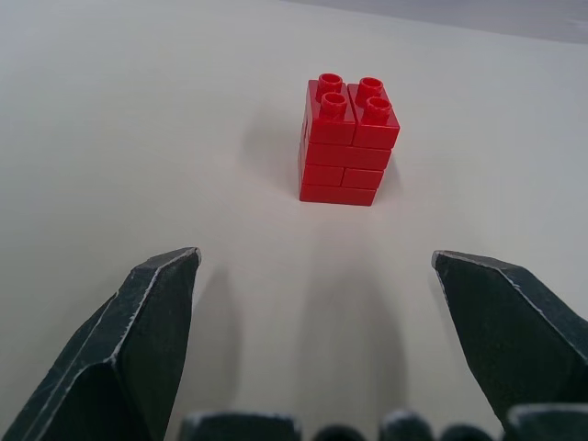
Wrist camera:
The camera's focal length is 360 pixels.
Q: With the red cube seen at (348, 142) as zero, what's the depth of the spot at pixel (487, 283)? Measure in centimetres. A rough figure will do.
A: -5 cm
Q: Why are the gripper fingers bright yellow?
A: They aren't yellow; the gripper fingers are dark, almost black.
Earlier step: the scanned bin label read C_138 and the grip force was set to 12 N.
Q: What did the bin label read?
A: The bin label read C_138.
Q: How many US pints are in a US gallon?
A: 8 pints
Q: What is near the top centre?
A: A stack of toy bricks
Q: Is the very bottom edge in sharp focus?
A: No, the parts along the very bottom edge look blurry.
